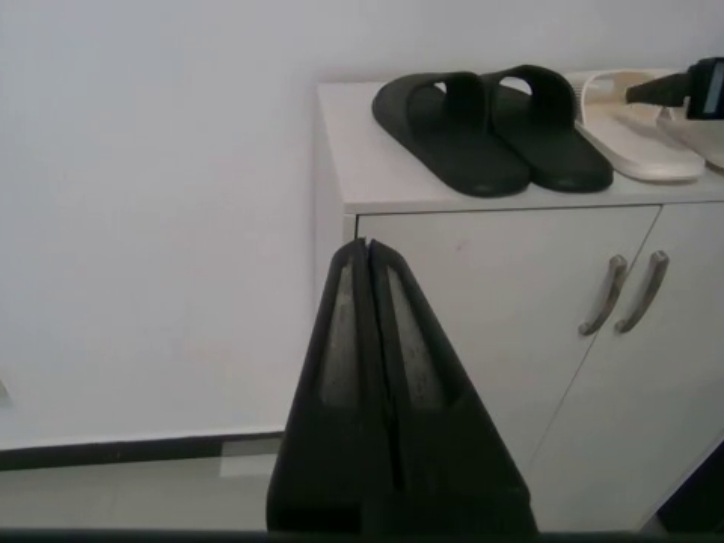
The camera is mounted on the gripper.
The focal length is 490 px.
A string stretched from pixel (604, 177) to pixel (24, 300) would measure 0.64 metres.
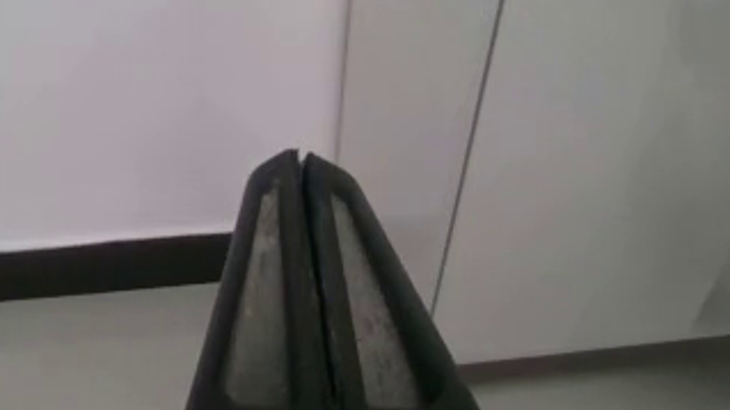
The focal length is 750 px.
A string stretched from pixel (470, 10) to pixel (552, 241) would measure 0.17 metres.
